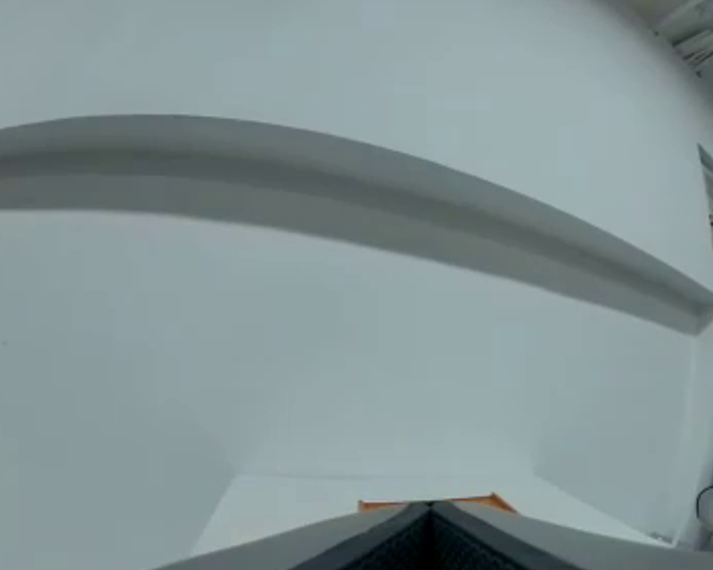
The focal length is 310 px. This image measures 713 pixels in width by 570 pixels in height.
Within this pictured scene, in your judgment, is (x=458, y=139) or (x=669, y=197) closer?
(x=458, y=139)

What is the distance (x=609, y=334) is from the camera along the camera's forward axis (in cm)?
82.9

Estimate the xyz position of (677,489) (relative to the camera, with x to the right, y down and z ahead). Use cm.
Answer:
(148.8, 90.5, 73.4)

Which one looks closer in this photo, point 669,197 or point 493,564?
point 493,564

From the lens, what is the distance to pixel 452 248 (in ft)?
2.648

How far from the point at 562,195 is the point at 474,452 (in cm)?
74.0

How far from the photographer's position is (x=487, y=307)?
784mm

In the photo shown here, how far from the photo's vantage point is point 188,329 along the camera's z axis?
2.249ft

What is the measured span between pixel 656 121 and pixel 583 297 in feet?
2.927

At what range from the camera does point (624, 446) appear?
0.749 m

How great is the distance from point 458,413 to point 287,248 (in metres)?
0.595

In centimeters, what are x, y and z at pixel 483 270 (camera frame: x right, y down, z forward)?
(34.3, -4.9, 80.6)

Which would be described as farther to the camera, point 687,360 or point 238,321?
point 687,360

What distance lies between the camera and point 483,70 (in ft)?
2.419

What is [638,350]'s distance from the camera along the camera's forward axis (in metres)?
0.836

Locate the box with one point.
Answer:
(479, 501)

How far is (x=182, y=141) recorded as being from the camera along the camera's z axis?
71.3 cm

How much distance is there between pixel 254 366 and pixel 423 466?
0.484 m
